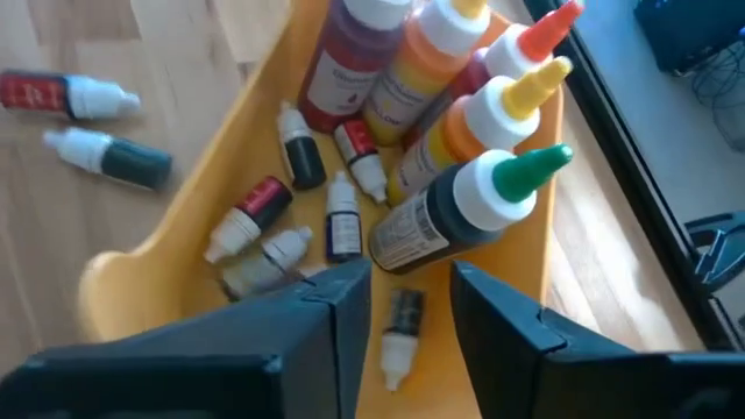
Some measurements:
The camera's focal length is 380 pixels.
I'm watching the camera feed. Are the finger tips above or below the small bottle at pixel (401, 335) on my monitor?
Above
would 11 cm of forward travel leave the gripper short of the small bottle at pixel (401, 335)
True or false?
False
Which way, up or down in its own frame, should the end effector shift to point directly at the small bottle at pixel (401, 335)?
Down
